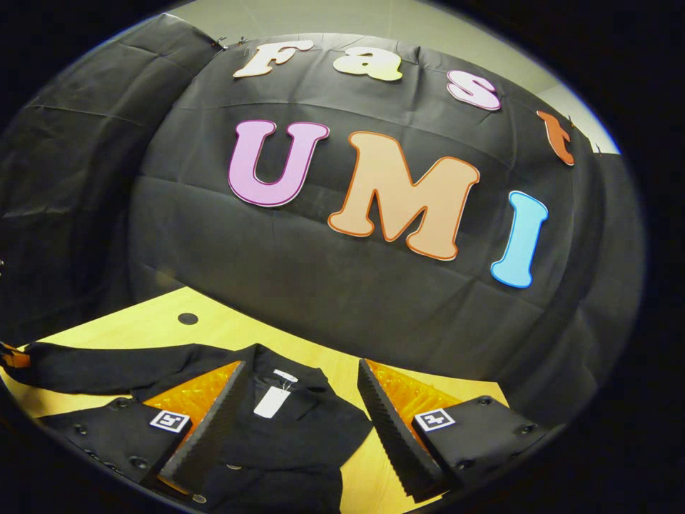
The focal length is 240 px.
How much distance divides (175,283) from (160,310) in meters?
0.274

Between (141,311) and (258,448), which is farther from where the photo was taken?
(141,311)

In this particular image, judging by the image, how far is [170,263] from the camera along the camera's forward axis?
2.211 ft

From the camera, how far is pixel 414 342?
60.9cm

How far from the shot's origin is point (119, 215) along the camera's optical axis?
0.602m

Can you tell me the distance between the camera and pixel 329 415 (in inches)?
12.77

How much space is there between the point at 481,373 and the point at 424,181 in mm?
672

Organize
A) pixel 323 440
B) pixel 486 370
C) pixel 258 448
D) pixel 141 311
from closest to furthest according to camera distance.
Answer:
pixel 258 448 < pixel 323 440 < pixel 141 311 < pixel 486 370

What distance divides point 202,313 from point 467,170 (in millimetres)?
825

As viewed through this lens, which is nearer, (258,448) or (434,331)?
(258,448)

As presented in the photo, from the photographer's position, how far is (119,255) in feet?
2.149

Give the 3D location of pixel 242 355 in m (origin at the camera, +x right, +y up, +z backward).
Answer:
(-0.193, -0.222, -0.401)

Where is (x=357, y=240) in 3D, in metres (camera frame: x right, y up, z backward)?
(0.040, 0.049, -0.592)

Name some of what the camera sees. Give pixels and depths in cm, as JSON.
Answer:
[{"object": "white neck tag", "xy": [269, 401], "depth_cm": 32.5}]

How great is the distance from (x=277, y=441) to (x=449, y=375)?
58.1cm

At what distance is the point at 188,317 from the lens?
48.3 centimetres

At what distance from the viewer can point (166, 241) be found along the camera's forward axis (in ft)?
2.161

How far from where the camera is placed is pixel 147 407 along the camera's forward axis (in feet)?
0.160
